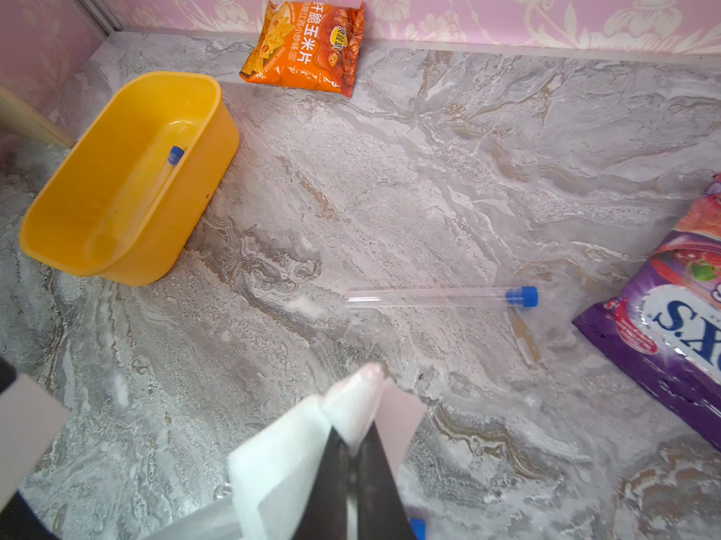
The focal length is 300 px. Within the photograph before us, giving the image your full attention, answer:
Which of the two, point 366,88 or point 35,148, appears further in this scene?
point 35,148

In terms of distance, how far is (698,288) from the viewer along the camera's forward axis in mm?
208

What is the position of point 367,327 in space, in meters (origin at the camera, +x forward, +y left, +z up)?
(0.272, -0.005, -0.047)

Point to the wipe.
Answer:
(286, 449)

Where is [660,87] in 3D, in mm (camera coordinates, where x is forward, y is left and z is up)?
(310, -297, 169)

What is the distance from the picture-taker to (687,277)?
0.695 feet

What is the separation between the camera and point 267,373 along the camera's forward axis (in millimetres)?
272

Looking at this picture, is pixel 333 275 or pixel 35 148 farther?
pixel 35 148

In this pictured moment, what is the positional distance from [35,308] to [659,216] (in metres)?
0.647

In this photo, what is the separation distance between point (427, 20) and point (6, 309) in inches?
24.71

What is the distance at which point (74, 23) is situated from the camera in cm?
54.5

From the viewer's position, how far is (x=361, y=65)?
400mm

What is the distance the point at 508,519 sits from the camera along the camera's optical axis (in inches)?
8.25

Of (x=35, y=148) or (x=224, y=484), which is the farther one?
(x=35, y=148)

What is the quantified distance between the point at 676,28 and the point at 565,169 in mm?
199

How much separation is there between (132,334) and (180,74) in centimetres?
28.5

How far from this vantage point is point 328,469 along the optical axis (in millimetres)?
73

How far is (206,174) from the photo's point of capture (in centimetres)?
33.1
